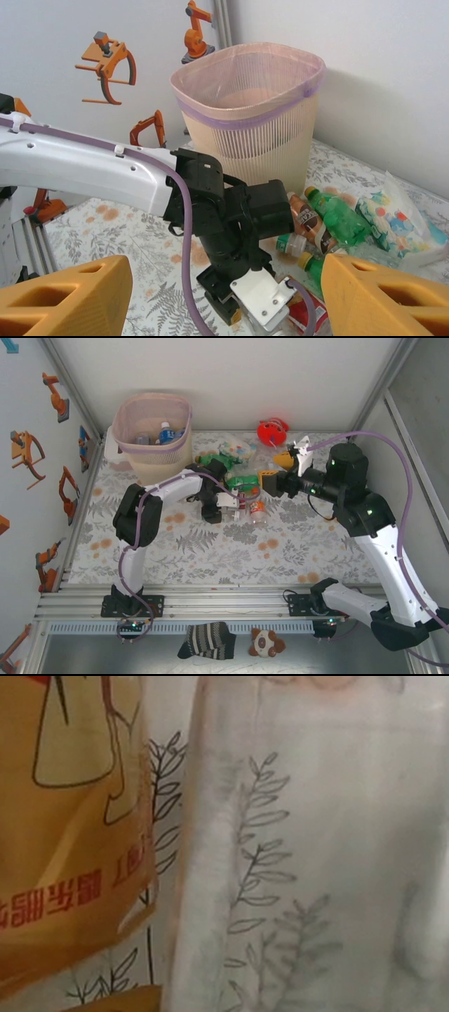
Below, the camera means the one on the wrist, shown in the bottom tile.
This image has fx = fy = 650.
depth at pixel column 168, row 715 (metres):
0.110
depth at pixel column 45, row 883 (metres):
0.072
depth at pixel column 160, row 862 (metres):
0.117
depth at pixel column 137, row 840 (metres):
0.085
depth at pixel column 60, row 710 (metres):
0.068
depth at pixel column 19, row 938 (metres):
0.071
